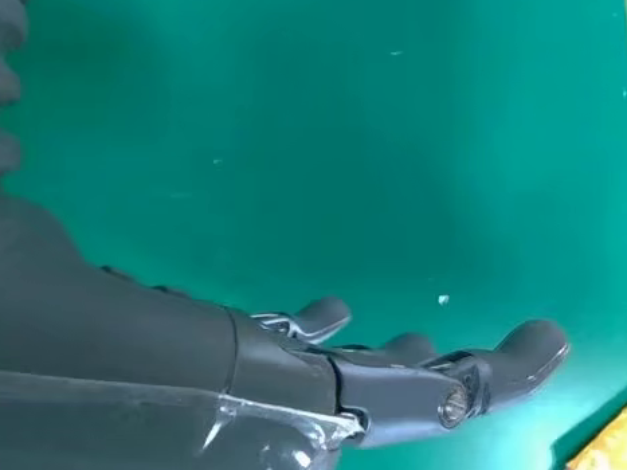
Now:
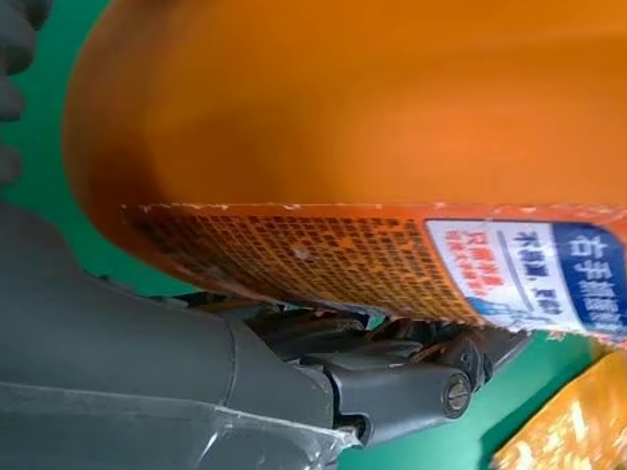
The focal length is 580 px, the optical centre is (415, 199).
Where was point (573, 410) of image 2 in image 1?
out of view
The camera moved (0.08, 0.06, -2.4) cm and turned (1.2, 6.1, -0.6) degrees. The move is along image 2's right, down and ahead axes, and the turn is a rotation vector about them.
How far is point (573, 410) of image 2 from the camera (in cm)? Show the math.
Match in image 1: out of view, so can't triangulate
Estimated depth ≈ 38.8 cm
